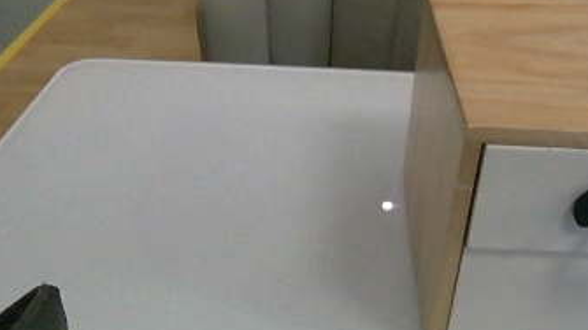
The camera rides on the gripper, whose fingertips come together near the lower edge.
- How far left or right should I steer the arm to line up with the drawer at (529, 186) in cm?
- 14.7 centimetres to the right, roughly.
- How far does the TCP still need to travel forward to reach the level of the drawer at (529, 186) in cm?
- Something like 28.8 centimetres.
